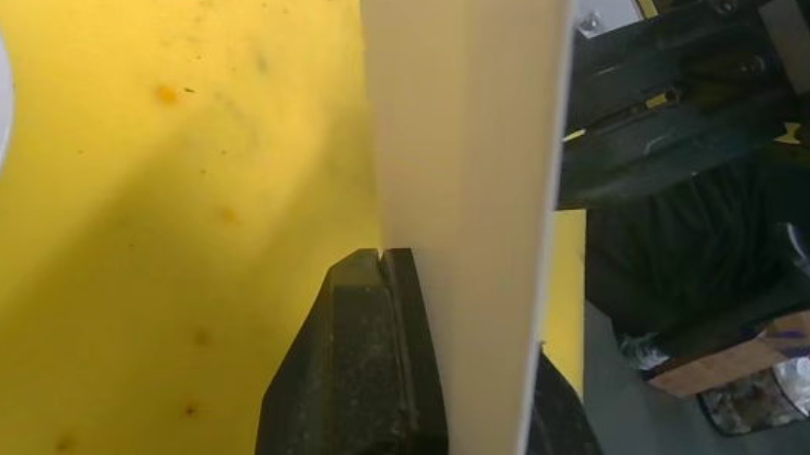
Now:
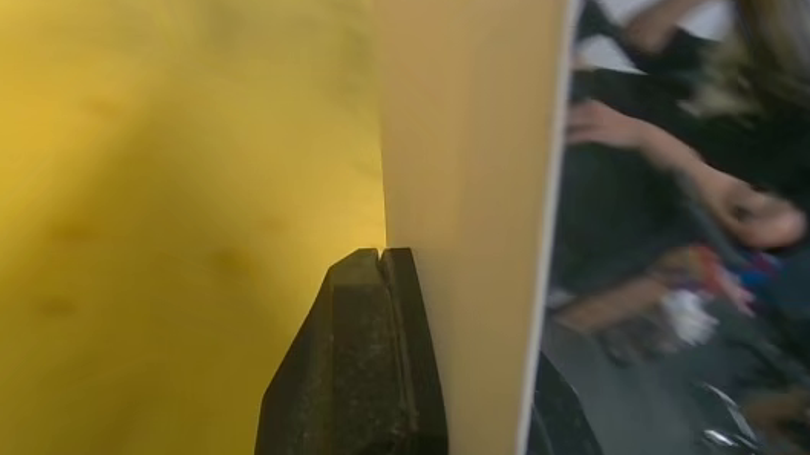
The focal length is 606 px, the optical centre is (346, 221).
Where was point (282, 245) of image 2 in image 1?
hidden
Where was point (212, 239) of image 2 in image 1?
hidden
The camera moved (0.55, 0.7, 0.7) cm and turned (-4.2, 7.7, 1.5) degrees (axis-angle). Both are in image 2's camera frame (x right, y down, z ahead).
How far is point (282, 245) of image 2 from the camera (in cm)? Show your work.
Same point in image 1: hidden, so can't triangulate
Estimated depth ≈ 14.8 cm
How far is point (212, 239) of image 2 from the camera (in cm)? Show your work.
Same point in image 1: hidden, so can't triangulate
Estimated depth ≈ 13.4 cm
